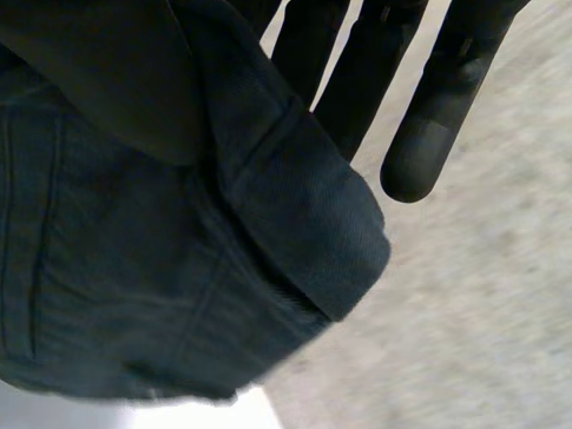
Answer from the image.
(1) For this image, determine the depth of the spot at (508,107).
Solution: About 60.1 cm from the camera.
(2) Depth-wise, the spot at (565,192) or the spot at (377,137): which comes first?
Solution: The spot at (565,192) is closer to the camera.
(3) How far away does the spot at (565,99) sit from the point where this was shot?
Solution: Approximately 57.8 cm.
(4) From the camera, how far is the spot at (559,136)?
Solution: Close to 57.7 cm.
(5) Quick sanity check: the spot at (571,73) more than 100 cm out from the camera?
Solution: No.
(6) Need depth of the spot at (482,354) from the camera.
Solution: 58.9 cm.
